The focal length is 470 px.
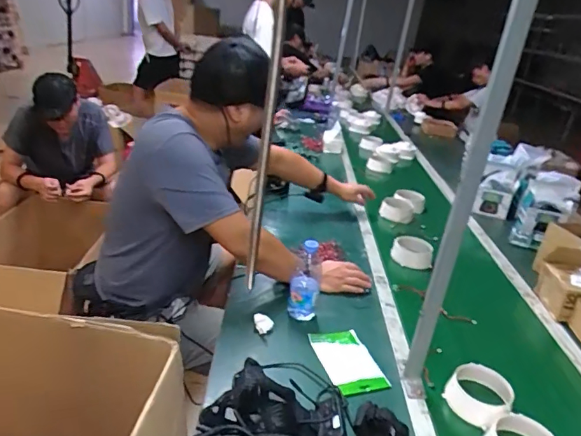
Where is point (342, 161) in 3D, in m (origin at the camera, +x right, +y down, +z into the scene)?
(0.236, -0.257, 2.148)

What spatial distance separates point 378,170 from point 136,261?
4.286ft

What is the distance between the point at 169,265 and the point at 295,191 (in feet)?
1.891

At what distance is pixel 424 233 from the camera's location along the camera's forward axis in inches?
64.87

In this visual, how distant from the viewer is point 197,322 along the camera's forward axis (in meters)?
1.279

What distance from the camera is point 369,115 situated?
287.1 cm

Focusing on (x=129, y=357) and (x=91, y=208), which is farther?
(x=91, y=208)

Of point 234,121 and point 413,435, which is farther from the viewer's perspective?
point 234,121

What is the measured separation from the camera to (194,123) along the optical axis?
3.726 ft

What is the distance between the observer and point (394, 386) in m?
0.943

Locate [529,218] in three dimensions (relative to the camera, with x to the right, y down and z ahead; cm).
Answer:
(84.2, 0.2, 165.1)

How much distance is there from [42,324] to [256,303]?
51.1 centimetres

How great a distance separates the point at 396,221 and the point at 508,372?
712 millimetres

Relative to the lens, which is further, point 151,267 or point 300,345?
point 151,267

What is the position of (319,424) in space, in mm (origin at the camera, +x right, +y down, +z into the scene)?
(49, 346, 784)

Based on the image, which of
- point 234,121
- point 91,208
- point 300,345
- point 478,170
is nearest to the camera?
point 478,170

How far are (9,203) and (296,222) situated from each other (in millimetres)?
1185

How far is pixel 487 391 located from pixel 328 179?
0.806m

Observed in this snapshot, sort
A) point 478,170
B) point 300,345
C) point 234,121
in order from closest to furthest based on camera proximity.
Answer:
1. point 478,170
2. point 300,345
3. point 234,121

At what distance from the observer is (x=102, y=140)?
220.7cm

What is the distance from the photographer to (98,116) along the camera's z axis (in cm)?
205.9

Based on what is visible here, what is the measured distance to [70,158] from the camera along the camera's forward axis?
214.3cm

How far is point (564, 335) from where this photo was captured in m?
1.175
